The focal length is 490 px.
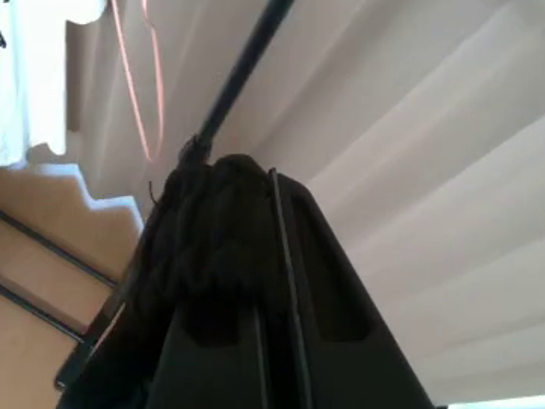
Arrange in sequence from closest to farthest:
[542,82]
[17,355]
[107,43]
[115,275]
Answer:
[542,82], [107,43], [17,355], [115,275]

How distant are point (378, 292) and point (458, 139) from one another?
510mm

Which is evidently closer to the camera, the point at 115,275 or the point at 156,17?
the point at 156,17

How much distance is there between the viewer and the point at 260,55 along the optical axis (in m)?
0.457

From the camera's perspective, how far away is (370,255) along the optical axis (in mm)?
1107

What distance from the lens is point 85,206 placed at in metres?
1.386

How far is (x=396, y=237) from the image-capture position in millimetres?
1028

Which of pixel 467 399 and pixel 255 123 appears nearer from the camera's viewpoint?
pixel 255 123

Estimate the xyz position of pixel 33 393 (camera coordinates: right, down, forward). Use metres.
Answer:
(-0.567, 0.451, 1.123)

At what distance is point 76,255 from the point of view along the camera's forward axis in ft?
4.278

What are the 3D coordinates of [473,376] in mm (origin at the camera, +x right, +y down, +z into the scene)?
(532, 460, 1367)

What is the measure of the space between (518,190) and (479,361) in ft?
2.091

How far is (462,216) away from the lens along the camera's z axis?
3.012ft

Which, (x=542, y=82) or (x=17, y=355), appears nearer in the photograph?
(x=542, y=82)

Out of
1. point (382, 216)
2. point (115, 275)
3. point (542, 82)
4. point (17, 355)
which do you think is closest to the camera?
point (542, 82)

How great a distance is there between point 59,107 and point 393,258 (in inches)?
29.33

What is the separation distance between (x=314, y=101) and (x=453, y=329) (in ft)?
2.271

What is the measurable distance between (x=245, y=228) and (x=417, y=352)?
4.571 feet

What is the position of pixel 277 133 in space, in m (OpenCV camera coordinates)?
(0.008, -0.137, 0.977)

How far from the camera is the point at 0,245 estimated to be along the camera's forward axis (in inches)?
48.46

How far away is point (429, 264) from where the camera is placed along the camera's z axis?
1062 mm

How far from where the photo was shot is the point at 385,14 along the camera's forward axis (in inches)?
27.18

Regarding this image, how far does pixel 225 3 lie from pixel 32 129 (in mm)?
488
